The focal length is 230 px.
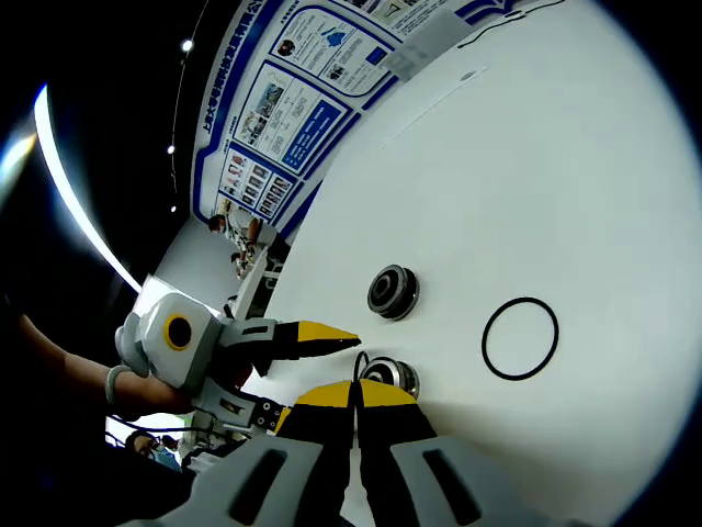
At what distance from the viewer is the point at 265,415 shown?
13.3 cm

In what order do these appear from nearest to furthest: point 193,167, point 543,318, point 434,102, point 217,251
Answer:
point 543,318
point 434,102
point 193,167
point 217,251

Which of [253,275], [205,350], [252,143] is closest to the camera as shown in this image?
[205,350]

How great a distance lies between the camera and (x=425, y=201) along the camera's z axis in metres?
0.23

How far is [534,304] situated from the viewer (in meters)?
0.09

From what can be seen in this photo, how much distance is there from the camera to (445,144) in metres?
0.24

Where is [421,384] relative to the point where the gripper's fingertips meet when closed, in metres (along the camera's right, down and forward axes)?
(0.037, 0.009, 0.004)

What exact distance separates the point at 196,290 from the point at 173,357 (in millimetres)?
4499

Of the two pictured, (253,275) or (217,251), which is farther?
(217,251)

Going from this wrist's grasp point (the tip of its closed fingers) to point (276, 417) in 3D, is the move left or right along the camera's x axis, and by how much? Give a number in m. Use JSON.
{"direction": "left", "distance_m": 0.059}

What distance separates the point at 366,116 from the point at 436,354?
2.39 meters

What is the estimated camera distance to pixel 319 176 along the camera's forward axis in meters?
2.69

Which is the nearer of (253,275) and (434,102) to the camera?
(434,102)

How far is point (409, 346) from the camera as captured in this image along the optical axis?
6.10 inches

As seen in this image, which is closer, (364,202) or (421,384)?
(421,384)

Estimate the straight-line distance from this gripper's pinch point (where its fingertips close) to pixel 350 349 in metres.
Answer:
0.09

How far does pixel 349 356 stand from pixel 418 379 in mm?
87

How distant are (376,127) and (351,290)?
0.61 m

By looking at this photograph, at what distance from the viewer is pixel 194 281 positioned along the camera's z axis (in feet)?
11.85

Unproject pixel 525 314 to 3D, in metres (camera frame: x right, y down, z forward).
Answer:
(0.088, 0.022, 0.095)

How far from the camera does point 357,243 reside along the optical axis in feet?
1.05

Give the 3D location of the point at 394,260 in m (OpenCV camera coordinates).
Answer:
(0.038, -0.010, 0.223)

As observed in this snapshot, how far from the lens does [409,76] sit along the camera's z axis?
0.71 m

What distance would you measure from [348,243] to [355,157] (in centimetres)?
42.2

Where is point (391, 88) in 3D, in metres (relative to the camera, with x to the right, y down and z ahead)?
(0.324, -1.668, 1.622)

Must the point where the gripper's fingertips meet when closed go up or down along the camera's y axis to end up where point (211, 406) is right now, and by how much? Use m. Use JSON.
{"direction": "down", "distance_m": 0.045}

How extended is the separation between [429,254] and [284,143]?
8.972 feet
